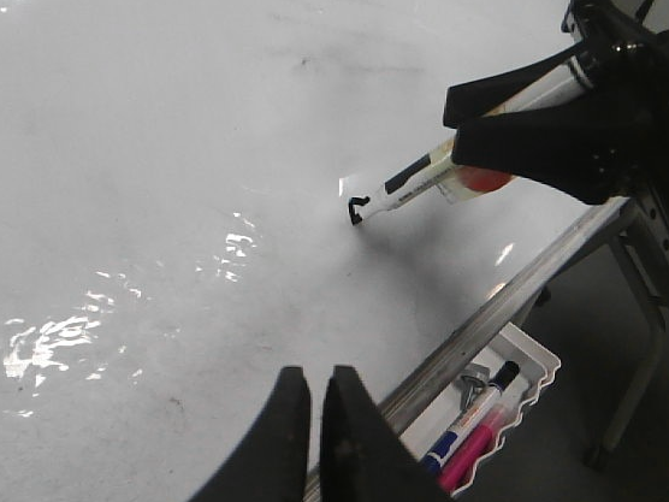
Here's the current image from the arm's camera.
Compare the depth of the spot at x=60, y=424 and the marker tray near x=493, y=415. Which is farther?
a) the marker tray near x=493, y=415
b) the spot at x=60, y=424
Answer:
a) the marker tray near x=493, y=415
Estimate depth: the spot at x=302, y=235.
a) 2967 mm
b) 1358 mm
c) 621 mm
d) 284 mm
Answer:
d) 284 mm
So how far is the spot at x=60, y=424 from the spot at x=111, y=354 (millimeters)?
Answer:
28 mm
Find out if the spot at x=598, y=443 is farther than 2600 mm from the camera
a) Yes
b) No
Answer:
b) No
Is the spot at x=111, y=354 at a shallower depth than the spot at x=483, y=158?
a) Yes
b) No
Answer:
a) Yes
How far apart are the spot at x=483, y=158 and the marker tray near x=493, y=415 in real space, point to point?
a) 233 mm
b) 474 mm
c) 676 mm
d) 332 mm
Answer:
d) 332 mm
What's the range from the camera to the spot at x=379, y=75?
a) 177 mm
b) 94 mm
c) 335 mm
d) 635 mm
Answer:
c) 335 mm
